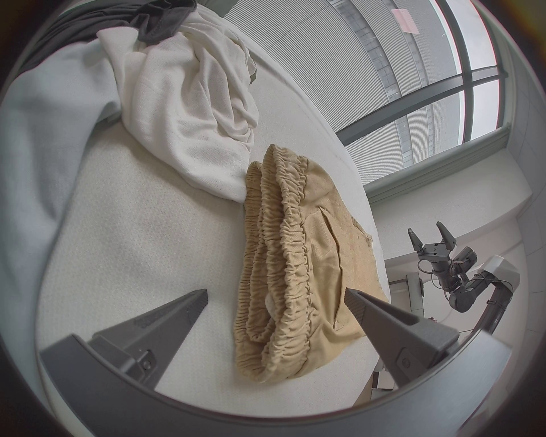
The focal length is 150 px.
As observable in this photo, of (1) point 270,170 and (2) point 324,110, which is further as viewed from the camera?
(2) point 324,110

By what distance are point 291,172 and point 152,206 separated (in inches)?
3.51

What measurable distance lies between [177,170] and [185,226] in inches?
1.43

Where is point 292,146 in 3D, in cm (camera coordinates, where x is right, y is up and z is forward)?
(3.3, 12.1, 23.1)

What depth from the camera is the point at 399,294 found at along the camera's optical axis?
1676 millimetres

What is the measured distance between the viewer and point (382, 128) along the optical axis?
3.292ft

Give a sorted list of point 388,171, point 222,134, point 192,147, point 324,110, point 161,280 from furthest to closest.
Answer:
1. point 388,171
2. point 324,110
3. point 222,134
4. point 192,147
5. point 161,280

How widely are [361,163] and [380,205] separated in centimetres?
74.4

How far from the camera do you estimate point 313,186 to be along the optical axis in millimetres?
118

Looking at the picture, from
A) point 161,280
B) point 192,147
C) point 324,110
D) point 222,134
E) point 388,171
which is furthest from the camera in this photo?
point 388,171

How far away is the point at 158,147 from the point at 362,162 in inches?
68.80

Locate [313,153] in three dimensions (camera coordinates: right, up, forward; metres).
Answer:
(0.092, 0.144, 0.304)

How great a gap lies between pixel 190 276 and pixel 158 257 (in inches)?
0.80

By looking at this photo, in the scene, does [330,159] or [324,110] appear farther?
[324,110]

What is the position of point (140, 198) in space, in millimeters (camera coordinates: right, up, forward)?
(-72, 11, 64)

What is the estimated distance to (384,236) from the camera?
163.0 cm

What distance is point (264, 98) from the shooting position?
225mm

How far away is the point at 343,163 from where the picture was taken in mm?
611

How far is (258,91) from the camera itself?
219 mm

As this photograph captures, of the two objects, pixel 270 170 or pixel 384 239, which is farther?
pixel 384 239

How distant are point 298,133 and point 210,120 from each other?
232mm

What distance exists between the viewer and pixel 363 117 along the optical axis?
1.03m

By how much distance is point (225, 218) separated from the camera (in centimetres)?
10.2
